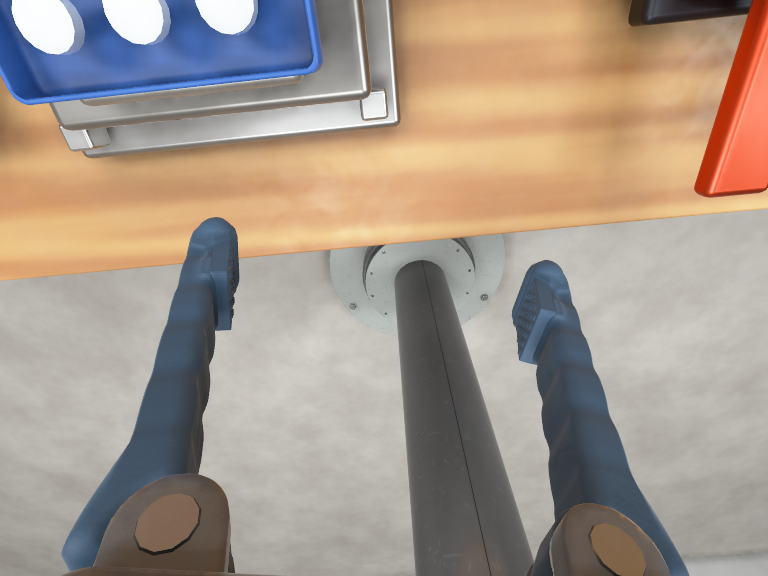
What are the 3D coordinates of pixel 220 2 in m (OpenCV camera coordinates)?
(-0.078, -0.136, 0.187)

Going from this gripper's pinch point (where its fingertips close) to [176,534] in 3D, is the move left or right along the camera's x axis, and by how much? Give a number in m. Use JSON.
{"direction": "left", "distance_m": 0.032}

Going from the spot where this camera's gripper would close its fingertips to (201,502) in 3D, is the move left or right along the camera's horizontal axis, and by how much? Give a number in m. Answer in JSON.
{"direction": "left", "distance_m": 0.030}

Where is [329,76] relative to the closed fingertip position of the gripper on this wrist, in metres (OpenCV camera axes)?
(-0.035, -0.131, 0.080)

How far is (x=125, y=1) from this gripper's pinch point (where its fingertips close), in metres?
0.18

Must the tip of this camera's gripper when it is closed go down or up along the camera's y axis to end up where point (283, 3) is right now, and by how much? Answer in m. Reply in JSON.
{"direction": "up", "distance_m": 0.145}

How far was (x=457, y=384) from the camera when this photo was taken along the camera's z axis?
67.6 centimetres

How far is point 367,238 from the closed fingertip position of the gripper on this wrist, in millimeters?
207

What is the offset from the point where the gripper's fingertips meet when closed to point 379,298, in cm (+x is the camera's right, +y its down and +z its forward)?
(-1.3, 3.9, 97.0)

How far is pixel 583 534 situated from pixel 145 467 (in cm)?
8.1

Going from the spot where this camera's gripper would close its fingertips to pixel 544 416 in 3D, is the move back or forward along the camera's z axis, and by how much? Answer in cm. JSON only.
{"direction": "back", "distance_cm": 5.5}

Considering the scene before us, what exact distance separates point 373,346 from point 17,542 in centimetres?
228.1

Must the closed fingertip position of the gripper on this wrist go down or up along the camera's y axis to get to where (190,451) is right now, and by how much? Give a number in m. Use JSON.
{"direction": "down", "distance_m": 0.041}

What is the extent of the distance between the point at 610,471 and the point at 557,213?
1.064ft

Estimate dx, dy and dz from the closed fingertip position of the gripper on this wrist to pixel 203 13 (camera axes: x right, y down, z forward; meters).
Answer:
(-0.087, -0.125, 0.013)

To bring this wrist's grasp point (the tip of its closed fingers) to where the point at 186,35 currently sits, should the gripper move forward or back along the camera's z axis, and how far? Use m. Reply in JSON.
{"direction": "forward", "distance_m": 0.041}

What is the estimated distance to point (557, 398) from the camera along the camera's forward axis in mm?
114

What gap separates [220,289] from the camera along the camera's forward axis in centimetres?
13.5

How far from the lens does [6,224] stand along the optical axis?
1.203 feet

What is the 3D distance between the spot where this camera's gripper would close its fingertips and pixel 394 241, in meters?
0.21
